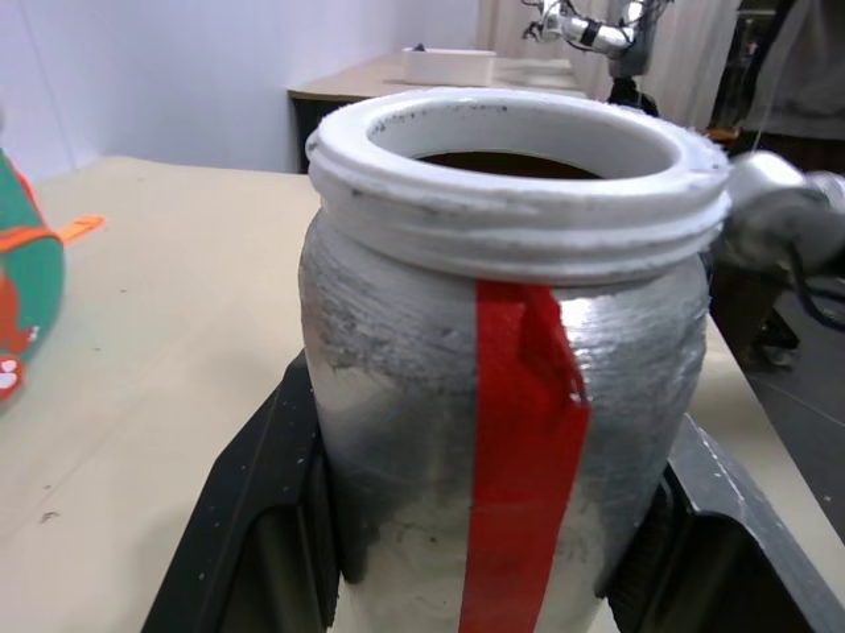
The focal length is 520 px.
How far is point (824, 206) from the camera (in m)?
0.29
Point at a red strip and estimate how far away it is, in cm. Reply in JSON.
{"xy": [518, 546], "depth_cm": 5.8}
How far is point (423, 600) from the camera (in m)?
0.07
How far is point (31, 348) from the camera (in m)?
0.32
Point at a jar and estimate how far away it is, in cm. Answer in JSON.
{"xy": [409, 234], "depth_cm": 5.1}
